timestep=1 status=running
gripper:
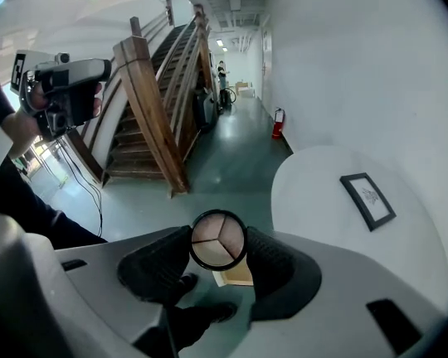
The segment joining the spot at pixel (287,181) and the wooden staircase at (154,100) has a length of 2.8 feet.
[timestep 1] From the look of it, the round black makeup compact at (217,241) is 0.3 feet from the camera.
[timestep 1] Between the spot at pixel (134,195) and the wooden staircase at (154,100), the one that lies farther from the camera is the spot at pixel (134,195).
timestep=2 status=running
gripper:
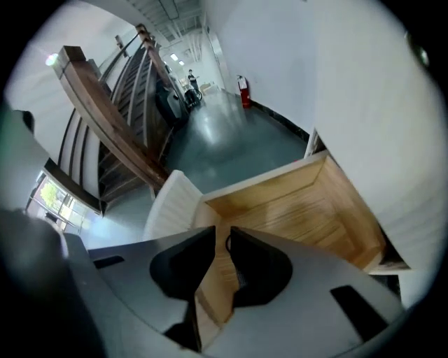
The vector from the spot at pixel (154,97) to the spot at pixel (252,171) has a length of 5.9 feet.
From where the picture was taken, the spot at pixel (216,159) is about 2.9 feet away.
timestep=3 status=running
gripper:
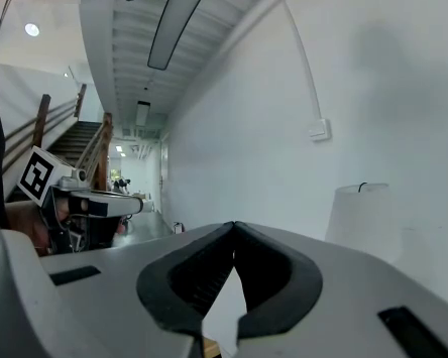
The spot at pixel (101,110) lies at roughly 11.9 feet from the camera.
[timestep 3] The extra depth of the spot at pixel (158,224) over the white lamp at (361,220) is 10.6 feet.
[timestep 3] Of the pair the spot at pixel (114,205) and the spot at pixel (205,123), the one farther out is the spot at pixel (205,123).
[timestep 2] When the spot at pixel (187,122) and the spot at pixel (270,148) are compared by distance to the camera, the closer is the spot at pixel (270,148).
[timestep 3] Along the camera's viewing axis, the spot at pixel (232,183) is 3.8 feet out.
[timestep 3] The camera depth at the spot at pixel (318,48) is 1.6 feet.
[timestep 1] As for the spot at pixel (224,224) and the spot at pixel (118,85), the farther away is the spot at pixel (118,85).
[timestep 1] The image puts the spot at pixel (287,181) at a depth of 1.0 feet.
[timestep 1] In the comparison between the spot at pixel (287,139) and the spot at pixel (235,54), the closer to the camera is the spot at pixel (287,139).
